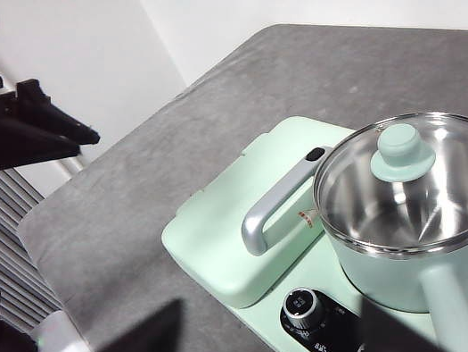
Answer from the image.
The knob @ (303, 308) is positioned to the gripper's right.
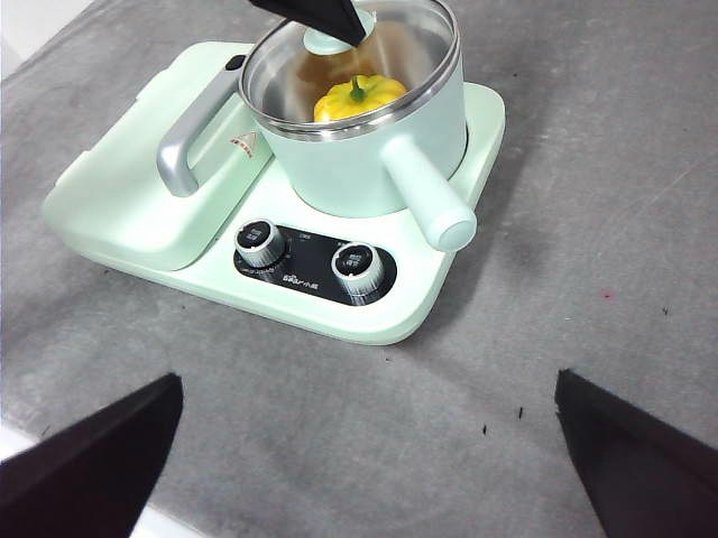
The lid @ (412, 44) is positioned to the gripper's right.
